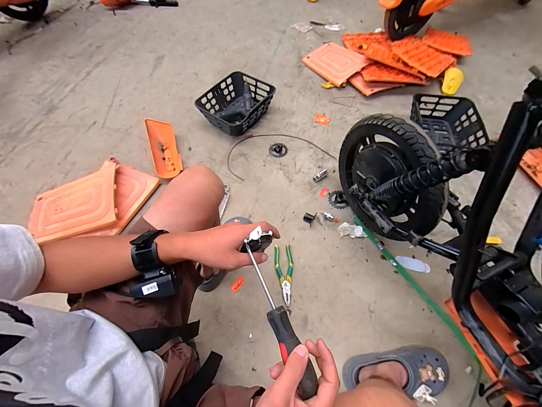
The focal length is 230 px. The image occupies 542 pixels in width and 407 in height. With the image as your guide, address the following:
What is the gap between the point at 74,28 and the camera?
1618 mm

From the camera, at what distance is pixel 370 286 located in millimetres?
768

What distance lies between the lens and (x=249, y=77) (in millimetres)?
1172

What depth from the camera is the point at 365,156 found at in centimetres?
71.6

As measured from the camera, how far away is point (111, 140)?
1.105 meters

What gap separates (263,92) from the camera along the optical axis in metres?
1.165

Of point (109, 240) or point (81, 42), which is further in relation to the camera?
point (81, 42)

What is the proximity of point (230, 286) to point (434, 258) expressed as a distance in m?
0.712

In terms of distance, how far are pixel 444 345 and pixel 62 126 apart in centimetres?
181.4

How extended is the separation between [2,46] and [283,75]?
190.7 centimetres

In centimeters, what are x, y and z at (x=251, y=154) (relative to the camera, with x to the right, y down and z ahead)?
(-8.9, -22.4, 104.9)

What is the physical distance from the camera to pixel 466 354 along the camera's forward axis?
2.174ft

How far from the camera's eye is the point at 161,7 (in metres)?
1.738

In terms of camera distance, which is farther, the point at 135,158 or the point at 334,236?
the point at 135,158

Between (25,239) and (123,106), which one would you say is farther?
(123,106)

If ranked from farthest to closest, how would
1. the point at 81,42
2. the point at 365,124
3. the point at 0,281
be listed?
the point at 81,42 → the point at 365,124 → the point at 0,281

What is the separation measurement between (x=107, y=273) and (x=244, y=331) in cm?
49.8

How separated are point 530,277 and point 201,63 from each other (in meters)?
1.630

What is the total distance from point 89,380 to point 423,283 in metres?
0.885

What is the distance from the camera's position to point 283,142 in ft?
3.524

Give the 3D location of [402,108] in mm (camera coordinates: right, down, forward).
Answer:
(668, -486, 1175)

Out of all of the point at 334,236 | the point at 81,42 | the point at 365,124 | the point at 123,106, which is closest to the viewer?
the point at 365,124

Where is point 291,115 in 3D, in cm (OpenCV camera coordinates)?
(10.4, -44.5, 116.9)
